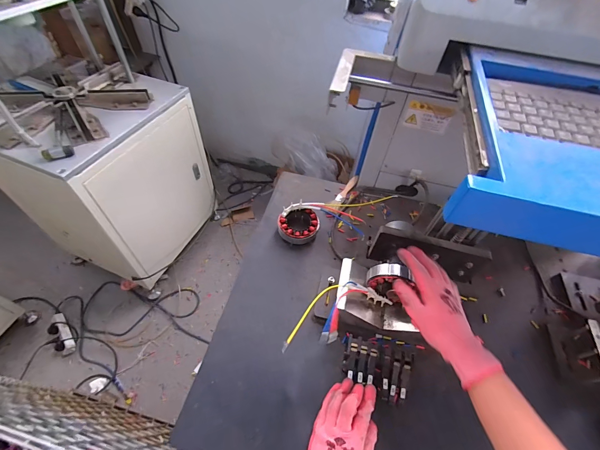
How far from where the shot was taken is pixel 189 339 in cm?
126.9

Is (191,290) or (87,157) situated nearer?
(87,157)

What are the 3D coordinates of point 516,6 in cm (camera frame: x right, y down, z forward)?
(28.7, -29.0, 39.1)

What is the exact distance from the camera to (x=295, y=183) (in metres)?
0.752

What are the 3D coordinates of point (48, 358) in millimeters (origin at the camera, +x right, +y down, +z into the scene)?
(-1020, 542, 1194)

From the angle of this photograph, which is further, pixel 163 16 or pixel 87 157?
pixel 163 16

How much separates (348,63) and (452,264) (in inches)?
15.89

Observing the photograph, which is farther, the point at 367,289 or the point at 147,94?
the point at 147,94

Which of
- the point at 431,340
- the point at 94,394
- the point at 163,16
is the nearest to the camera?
the point at 431,340

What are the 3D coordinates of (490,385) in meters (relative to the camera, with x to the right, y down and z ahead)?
(0.208, 0.175, 0.321)

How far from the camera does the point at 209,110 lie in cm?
164.2

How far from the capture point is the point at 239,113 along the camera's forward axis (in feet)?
5.428

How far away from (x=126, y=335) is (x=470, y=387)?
1342 mm

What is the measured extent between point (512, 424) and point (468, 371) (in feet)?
0.187

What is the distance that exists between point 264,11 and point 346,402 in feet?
4.776

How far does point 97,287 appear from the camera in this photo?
1.397 m

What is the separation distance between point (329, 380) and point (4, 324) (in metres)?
1.412

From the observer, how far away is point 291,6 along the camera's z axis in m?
1.207

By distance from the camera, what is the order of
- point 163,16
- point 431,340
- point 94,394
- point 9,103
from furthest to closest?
point 163,16, point 94,394, point 9,103, point 431,340

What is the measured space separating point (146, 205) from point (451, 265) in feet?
3.432

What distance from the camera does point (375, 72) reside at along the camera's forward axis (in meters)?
0.532

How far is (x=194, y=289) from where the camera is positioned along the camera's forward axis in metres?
1.390

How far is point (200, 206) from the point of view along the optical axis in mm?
1439
